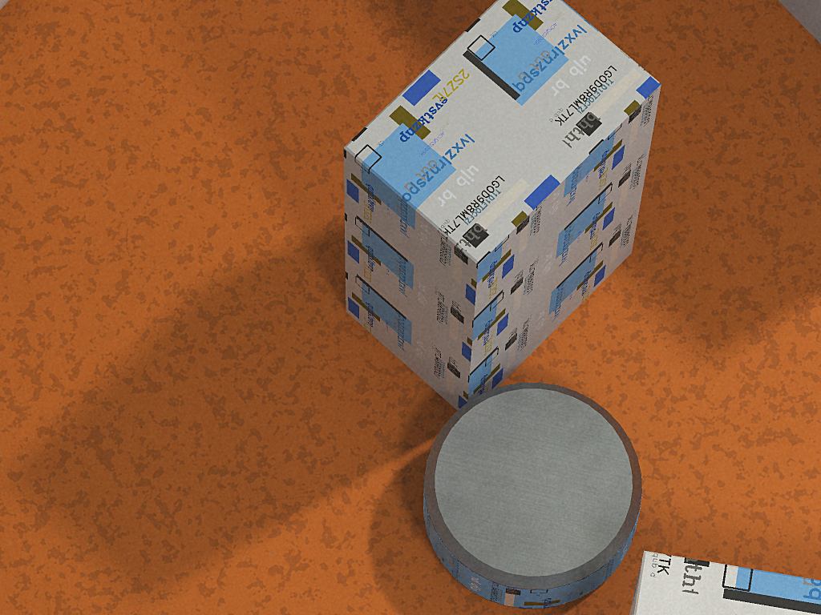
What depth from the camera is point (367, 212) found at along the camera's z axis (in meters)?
1.42

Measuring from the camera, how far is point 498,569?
4.808 ft

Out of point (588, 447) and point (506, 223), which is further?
point (588, 447)

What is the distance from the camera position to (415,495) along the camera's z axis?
1513mm

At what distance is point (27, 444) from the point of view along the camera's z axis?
1.52 metres

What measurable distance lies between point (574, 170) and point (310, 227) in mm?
199

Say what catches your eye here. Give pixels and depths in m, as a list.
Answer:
- box (495,194): 1.377 m

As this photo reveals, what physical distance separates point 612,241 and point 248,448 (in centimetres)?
16.7

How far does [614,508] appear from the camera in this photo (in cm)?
147.5

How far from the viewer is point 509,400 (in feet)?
4.89

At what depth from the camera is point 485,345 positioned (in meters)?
1.46

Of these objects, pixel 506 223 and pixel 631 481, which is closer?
pixel 506 223

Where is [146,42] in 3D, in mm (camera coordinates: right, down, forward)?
(-110, -111, 1583)

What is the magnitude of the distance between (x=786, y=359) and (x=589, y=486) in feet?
0.36

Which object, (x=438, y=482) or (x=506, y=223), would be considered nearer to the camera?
(x=506, y=223)

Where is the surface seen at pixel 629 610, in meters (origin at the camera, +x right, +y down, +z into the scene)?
(0.086, 0.119, 1.497)

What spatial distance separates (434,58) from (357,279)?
13.1 cm

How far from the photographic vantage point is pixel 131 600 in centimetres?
149.6
